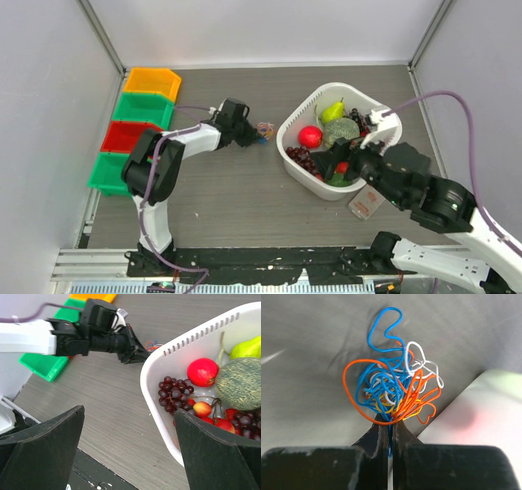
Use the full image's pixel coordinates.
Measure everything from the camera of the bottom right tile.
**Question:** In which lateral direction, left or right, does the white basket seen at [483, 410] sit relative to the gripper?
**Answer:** right

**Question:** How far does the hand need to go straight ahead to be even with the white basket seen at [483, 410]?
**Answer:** 54 millimetres

